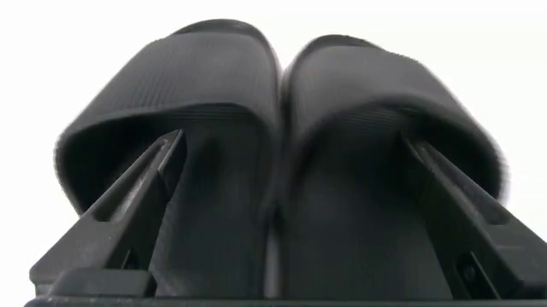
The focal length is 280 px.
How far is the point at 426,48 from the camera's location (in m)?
0.212

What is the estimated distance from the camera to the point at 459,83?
200 millimetres

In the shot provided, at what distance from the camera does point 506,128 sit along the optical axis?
182 millimetres

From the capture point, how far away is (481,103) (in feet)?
0.631

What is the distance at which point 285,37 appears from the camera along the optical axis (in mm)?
216
